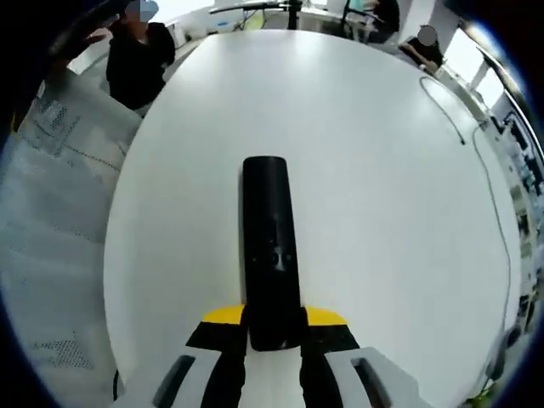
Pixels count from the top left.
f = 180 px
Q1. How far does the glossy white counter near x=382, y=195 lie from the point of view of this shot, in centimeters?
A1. 15.3 centimeters

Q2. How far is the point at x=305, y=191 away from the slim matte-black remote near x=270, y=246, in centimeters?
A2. 6.3 centimeters

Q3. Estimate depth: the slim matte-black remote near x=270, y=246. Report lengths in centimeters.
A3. 11.7 centimeters

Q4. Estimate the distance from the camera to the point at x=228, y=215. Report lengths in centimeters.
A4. 14.6 centimeters

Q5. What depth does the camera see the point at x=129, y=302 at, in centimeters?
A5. 11.9 centimeters

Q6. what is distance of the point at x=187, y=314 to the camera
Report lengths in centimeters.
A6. 12.1 centimeters

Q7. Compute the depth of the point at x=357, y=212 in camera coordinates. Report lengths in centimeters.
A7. 14.7 centimeters

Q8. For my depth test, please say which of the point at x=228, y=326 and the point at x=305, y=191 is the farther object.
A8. the point at x=305, y=191

